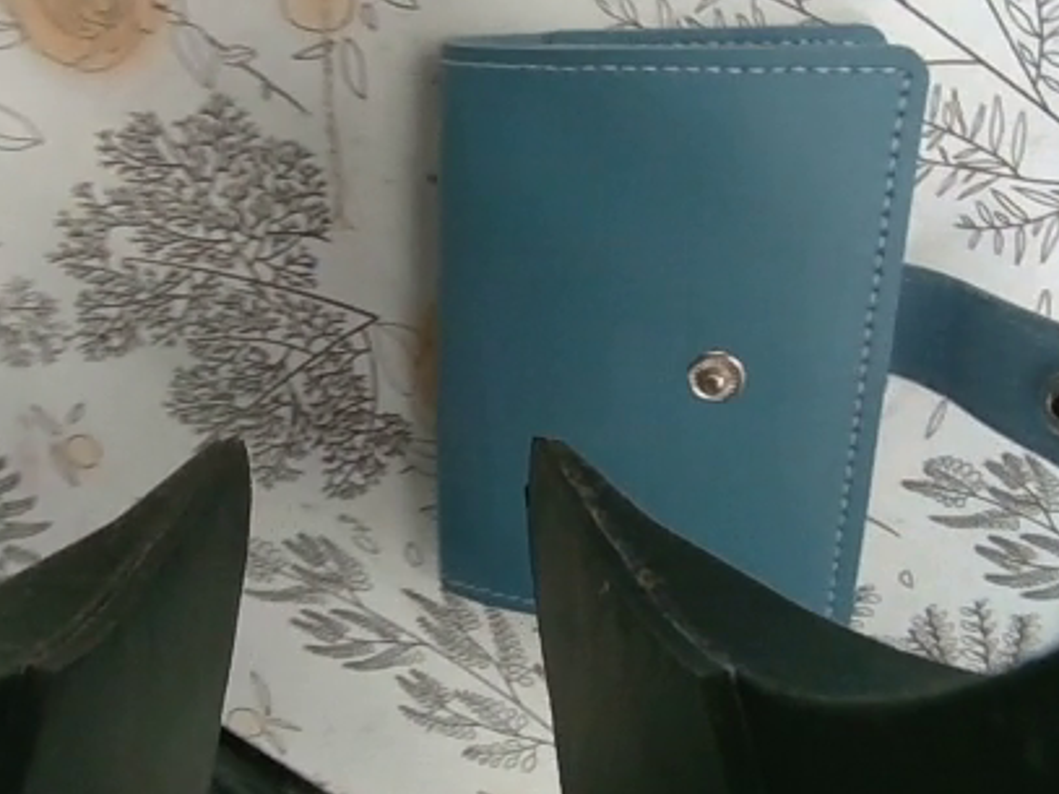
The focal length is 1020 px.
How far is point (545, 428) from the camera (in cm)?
17.8
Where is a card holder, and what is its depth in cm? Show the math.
Pixel: (675, 204)
Opposite edges: (441, 322), (1052, 322)
Span in the image = 1052 - 441 = 611 px
Actual span ≈ 9.6 cm
Depth = focal length · actual span / span in the image = 1020 · 9.6 / 611 = 16.0 cm
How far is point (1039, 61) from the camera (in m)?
0.178
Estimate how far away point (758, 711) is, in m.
0.059
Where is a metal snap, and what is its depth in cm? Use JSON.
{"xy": [716, 378], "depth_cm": 16.4}
